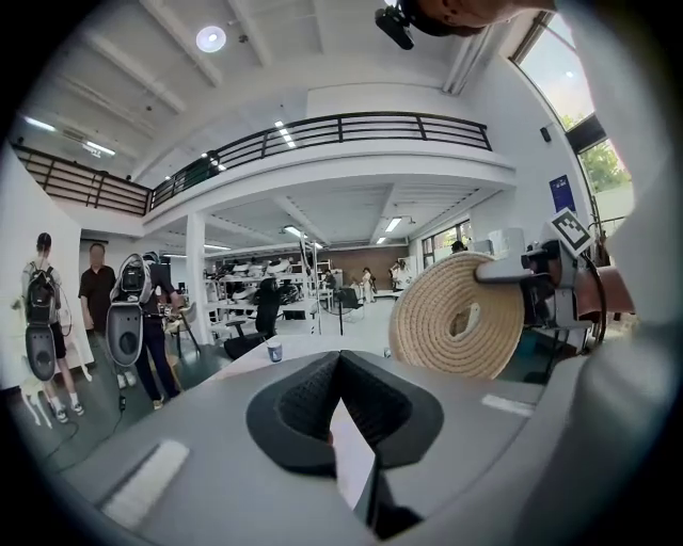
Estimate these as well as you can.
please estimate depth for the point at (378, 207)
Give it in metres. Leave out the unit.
3.54
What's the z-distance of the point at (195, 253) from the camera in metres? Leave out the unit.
2.16
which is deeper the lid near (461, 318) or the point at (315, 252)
point at (315, 252)
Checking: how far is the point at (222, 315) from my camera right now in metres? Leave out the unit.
2.98
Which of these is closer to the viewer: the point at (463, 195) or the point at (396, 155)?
point at (396, 155)
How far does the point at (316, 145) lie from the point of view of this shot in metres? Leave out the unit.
2.07
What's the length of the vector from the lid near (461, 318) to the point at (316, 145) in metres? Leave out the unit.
2.80
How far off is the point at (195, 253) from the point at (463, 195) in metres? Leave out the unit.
5.26
